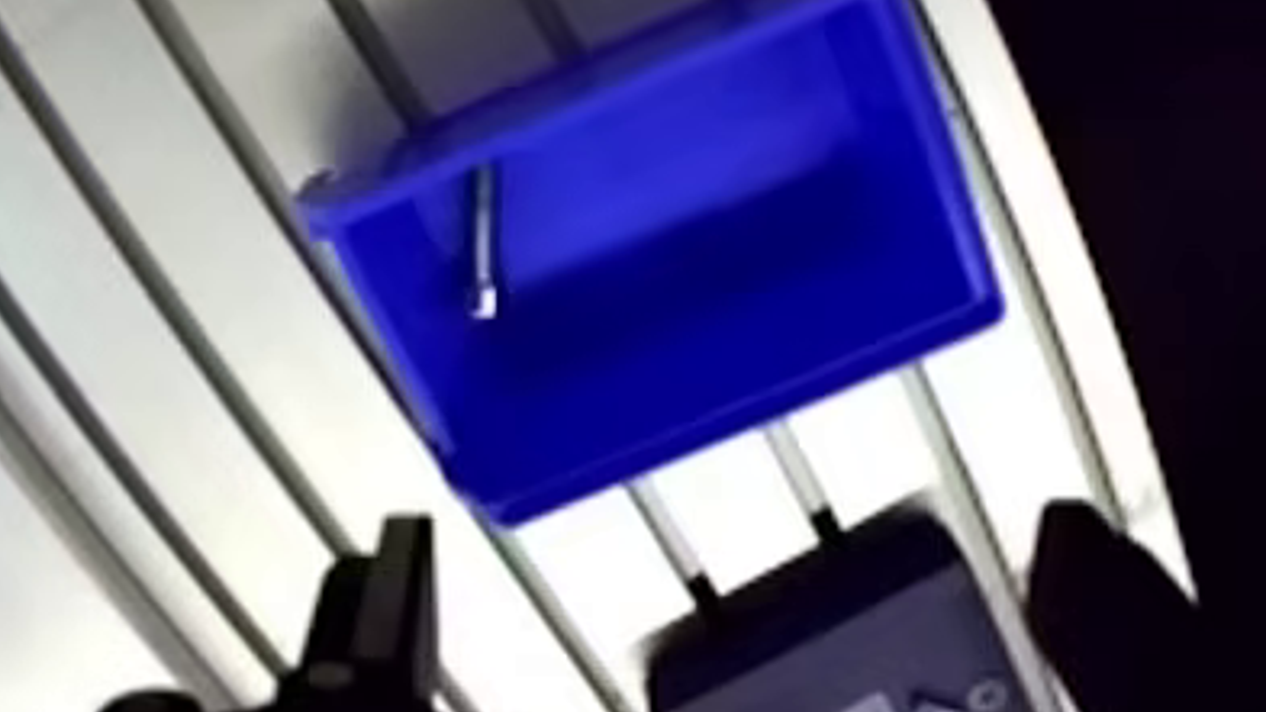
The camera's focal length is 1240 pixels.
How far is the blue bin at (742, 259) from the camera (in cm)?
34.6
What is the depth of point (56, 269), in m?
0.382
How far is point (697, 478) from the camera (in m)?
0.416
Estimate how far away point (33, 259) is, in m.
0.380
